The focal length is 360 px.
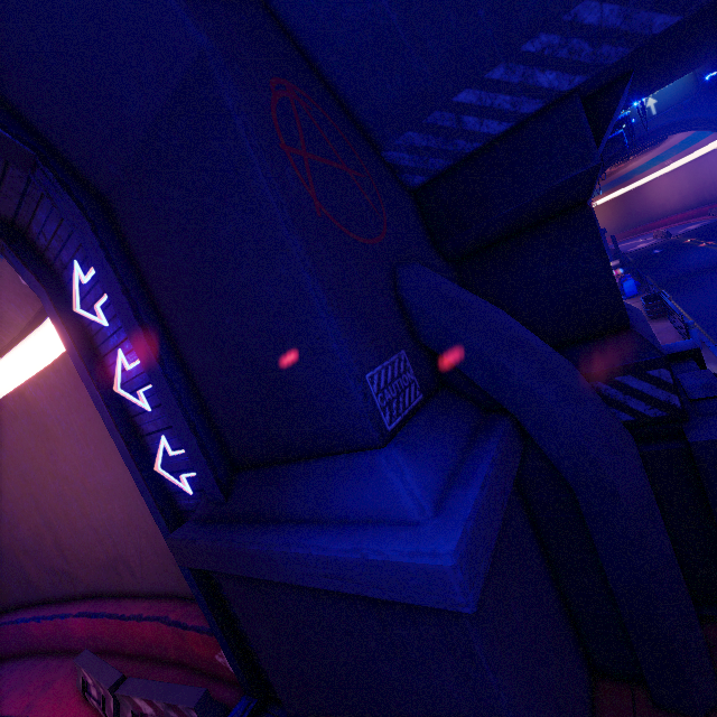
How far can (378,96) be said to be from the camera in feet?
14.8

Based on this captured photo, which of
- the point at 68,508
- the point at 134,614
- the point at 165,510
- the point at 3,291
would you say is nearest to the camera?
the point at 165,510

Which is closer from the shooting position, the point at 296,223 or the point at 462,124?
the point at 296,223

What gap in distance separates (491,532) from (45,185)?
6145mm

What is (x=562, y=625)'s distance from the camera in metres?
4.52

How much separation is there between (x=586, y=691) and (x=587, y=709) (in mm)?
179

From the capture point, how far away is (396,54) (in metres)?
4.13

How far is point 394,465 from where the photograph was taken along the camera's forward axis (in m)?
3.25

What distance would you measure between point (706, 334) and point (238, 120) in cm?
1825

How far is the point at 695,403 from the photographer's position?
5379 millimetres

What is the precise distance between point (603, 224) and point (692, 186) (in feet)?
62.9

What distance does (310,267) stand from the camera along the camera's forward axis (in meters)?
3.25

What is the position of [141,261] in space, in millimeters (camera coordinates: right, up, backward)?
(-2716, 1214, -4492)

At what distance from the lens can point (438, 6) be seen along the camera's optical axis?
3.75 m

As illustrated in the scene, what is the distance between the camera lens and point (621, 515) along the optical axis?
385cm

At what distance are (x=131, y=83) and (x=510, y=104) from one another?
4.22 meters

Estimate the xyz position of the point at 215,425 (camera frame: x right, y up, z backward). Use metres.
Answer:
(-1.91, -0.89, -4.79)

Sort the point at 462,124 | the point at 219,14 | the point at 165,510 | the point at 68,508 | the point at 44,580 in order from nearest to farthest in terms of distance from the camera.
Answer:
1. the point at 219,14
2. the point at 462,124
3. the point at 165,510
4. the point at 68,508
5. the point at 44,580

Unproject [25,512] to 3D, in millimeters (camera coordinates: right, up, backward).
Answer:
(-10016, -4629, -10773)

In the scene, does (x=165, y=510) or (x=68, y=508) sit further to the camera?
(x=68, y=508)

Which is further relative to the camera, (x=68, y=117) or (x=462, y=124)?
(x=462, y=124)

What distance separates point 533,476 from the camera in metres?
4.48

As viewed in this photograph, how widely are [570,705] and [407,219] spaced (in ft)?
20.7
